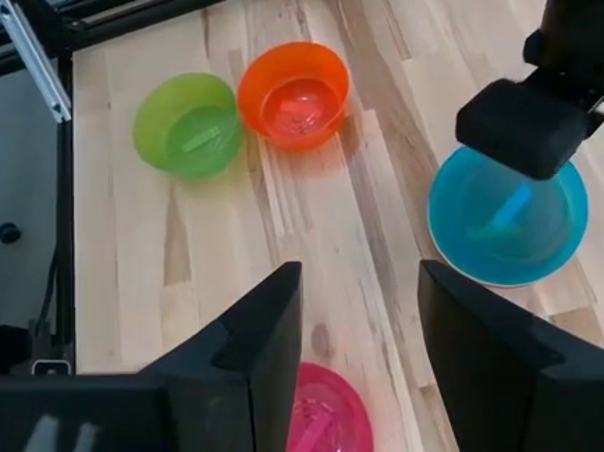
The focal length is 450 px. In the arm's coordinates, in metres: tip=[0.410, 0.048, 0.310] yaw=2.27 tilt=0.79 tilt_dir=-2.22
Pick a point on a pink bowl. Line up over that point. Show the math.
Pink bowl: at (322, 417)
Going straight down, the gripper lands at: (411, 362)
Offset right in the picture ≈ -0.079 m
Offset up in the picture ≈ -0.046 m
Picture right, in the arm's axes = (cos(yaw), sin(yaw)) = (cos(2.27), sin(2.27)) = (-0.644, 0.765)
Picture up, in the arm's axes = (-sin(yaw), cos(yaw)) = (-0.765, -0.644)
Move = offset right · picture right + offset up · picture up = -0.079 · (-0.644, 0.765) + (-0.046) · (-0.765, -0.644) = (0.086, -0.031) m
Target = tip + move = (0.410, 0.048) + (0.086, -0.031) = (0.496, 0.017) m
Length of the move = √(0.086² + (-0.031)²) = 0.091 m
Lined up before the move (within 0.02 m)? 0.091 ≥ 0.02, so no
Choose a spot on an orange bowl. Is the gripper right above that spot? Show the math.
Orange bowl: at (294, 95)
Going straight down, the gripper lands at: (411, 362)
Offset right in the picture ≈ -0.109 m
Offset up in the picture ≈ 0.285 m
Picture right, in the arm's axes = (cos(yaw), sin(yaw)) = (cos(2.27), sin(2.27)) = (-0.644, 0.765)
Picture up, in the arm's axes = (-sin(yaw), cos(yaw)) = (-0.765, -0.644)
Move = offset right · picture right + offset up · picture up = -0.109 · (-0.644, 0.765) + 0.285 · (-0.765, -0.644) = (-0.148, -0.267) m
Target = tip + move = (0.410, 0.048) + (-0.148, -0.267) = (0.262, -0.219) m
Length of the move = √((-0.148)² + (-0.267)²) = 0.305 m
Lined up (within 0.02 m)? 0.305 ≥ 0.02, so no
